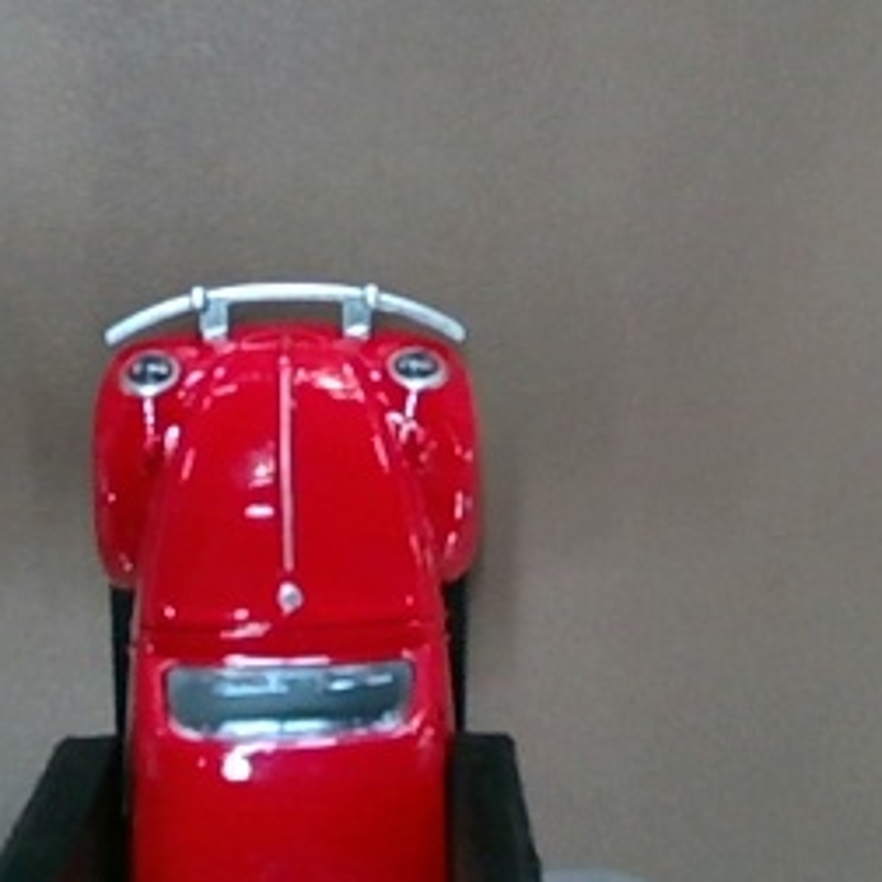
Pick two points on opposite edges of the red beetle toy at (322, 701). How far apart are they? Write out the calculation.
Real span ≈ 3.6 cm
Edge pixels: (124, 701), (456, 701)
Span in pixels = 456 - 124 = 332 px
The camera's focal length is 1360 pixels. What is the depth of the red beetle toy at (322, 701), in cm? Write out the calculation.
Depth = focal length · real span / span in pixels = 1360 · 3.6 / 332 = 14.7 cm
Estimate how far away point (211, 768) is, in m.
0.138
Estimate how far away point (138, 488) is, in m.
0.155
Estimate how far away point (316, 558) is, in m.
0.146
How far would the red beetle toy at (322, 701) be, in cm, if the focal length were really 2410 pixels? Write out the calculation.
Depth = focal length · real span / span in pixels = 2410 · 3.6 / 332 = 26.1 cm
